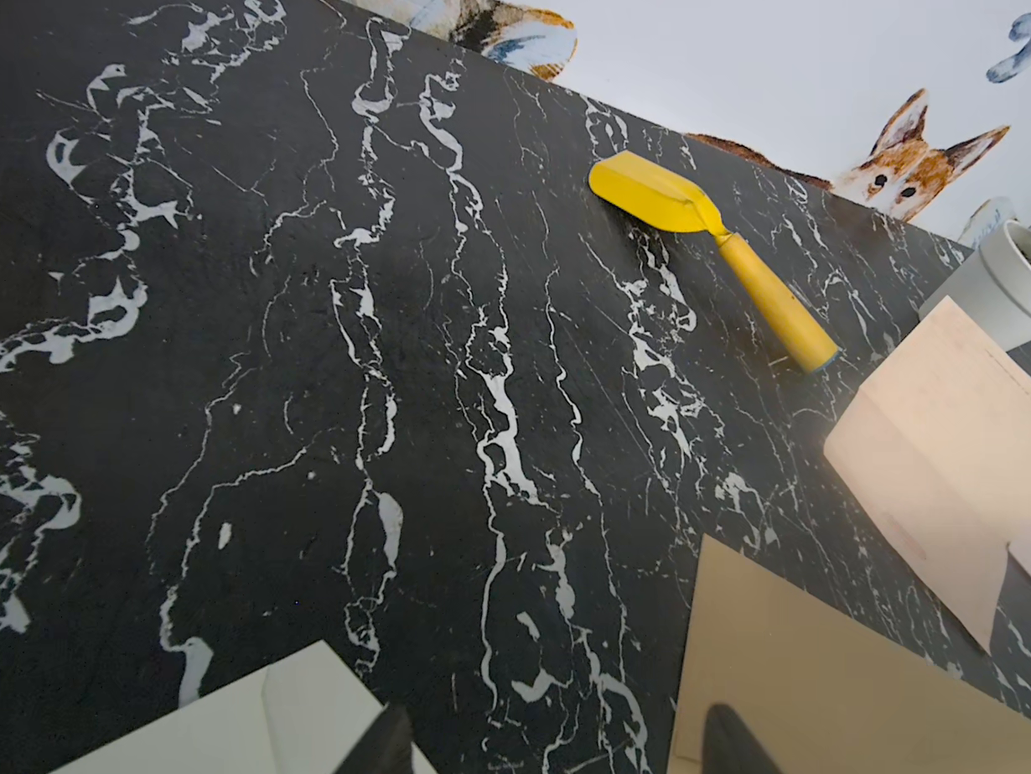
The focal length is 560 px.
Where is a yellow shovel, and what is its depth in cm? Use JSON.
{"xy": [630, 181], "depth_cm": 37.0}
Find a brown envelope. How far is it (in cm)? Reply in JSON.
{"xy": [888, 740], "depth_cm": 26.0}
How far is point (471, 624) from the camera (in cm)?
20.5
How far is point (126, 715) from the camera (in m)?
0.15
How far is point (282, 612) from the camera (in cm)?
18.2
